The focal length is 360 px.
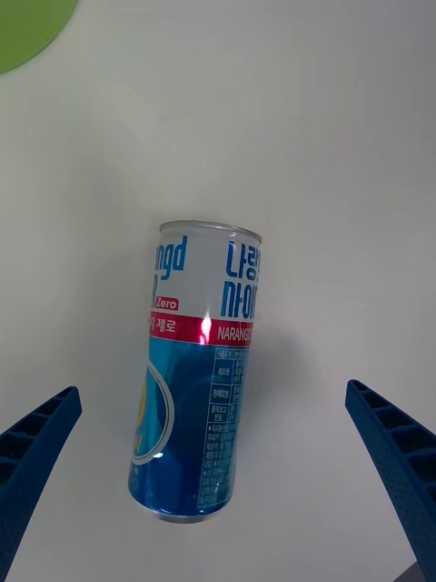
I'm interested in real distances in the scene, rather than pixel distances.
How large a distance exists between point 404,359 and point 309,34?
195 mm

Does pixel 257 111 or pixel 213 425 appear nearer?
pixel 213 425

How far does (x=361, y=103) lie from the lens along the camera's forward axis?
0.203 m

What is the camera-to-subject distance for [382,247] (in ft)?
0.654

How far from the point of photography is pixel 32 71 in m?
0.203

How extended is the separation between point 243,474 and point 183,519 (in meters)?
0.052

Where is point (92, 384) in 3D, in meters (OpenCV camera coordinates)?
(-0.069, 0.051, 0.197)

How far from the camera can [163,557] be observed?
7.76 inches

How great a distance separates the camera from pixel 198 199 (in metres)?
0.201

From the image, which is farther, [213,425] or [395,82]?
[395,82]

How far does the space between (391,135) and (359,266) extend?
78mm

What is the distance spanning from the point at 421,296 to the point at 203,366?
0.429 feet

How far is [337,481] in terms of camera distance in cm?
19.9

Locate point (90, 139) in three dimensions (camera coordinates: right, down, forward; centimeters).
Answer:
(-7.2, -8.7, 20.2)

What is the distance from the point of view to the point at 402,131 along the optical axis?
20.2cm

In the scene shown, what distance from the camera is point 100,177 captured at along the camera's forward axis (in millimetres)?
202

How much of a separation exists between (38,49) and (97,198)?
91 mm

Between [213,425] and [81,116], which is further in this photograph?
[81,116]

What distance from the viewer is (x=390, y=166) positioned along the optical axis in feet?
0.660

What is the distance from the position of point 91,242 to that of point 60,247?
18mm

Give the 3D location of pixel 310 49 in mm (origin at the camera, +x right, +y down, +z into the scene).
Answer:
(54, -141, 205)
